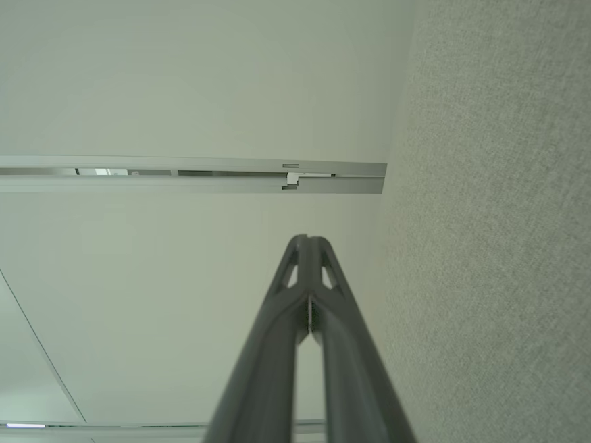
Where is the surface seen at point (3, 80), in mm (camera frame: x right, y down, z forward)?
(-465, -224, 513)

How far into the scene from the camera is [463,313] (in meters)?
0.24

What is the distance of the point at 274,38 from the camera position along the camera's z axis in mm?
508

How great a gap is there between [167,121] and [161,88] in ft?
0.17

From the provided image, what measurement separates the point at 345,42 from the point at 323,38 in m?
0.04

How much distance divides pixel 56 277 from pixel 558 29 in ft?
2.84

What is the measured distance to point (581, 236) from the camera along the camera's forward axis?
0.472ft

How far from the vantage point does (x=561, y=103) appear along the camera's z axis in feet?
0.50

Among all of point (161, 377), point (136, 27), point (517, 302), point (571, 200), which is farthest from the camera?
point (161, 377)

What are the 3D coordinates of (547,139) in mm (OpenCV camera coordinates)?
(126, -41, 162)

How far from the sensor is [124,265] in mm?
689

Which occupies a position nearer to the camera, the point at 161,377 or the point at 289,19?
the point at 289,19

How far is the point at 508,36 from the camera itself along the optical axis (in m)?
0.19

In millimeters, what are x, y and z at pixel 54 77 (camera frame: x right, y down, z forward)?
(-381, -228, 517)

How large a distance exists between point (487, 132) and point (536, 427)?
170mm

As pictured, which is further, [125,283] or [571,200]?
[125,283]

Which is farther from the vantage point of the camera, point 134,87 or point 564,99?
point 134,87

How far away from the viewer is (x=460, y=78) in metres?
0.24

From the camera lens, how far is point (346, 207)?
70.7cm

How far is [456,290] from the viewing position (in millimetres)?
246

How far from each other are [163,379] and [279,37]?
0.83m

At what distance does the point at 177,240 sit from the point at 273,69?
1.211ft

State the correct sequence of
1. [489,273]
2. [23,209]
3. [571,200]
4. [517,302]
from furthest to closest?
[23,209]
[489,273]
[517,302]
[571,200]
